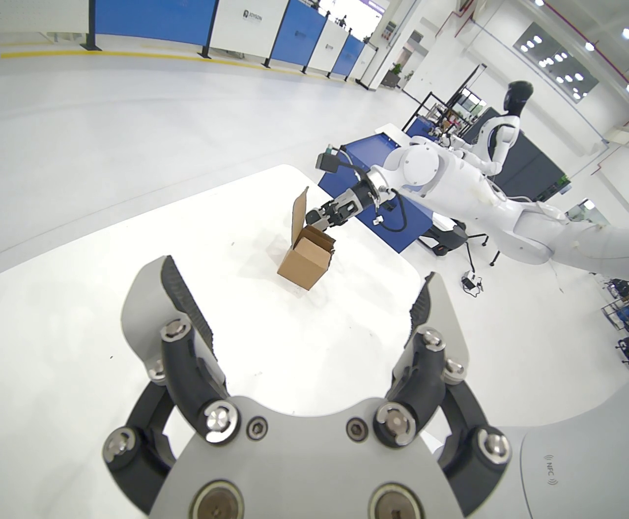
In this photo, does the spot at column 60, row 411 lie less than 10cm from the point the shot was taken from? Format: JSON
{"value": false}
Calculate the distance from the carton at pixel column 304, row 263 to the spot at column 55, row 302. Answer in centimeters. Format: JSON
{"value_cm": 37.9}
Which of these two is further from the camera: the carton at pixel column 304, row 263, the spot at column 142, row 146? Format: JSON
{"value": "spot at column 142, row 146"}
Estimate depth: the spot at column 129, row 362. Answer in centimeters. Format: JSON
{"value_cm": 29.9}
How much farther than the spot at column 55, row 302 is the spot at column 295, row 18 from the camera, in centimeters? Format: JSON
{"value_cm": 328.4}
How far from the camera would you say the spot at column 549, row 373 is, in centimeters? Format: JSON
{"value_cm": 232.7}
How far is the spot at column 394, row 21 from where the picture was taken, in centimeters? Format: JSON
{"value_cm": 487.3}
